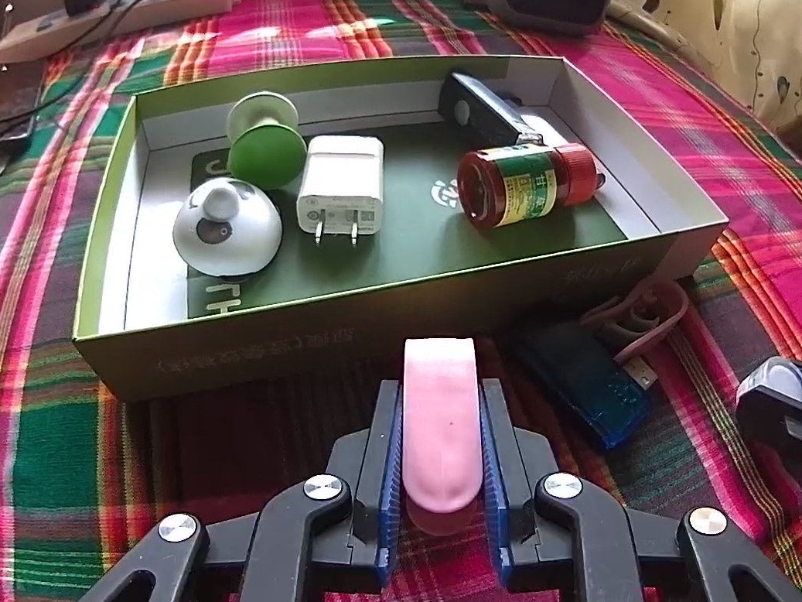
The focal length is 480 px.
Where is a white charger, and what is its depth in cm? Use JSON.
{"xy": [345, 194], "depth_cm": 17.2}
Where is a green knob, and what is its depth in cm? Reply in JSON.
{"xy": [267, 139], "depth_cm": 17.8}
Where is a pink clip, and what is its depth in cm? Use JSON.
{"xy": [636, 312], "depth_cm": 16.5}
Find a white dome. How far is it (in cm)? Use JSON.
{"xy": [227, 230], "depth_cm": 15.5}
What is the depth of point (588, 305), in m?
0.17
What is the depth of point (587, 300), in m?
0.17
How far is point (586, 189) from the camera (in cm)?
19.8
